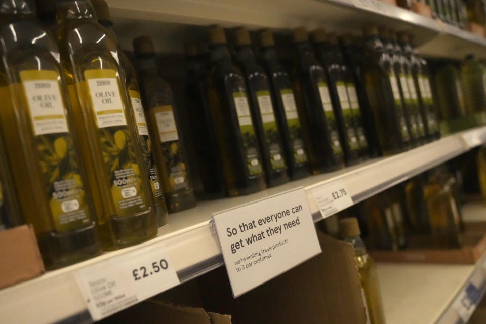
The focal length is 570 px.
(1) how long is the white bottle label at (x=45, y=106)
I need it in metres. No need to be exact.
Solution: 0.06 metres.
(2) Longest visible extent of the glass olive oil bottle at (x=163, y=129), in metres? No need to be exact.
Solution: 0.26 metres.
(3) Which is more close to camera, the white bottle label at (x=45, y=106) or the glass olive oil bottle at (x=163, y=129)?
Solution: The white bottle label.
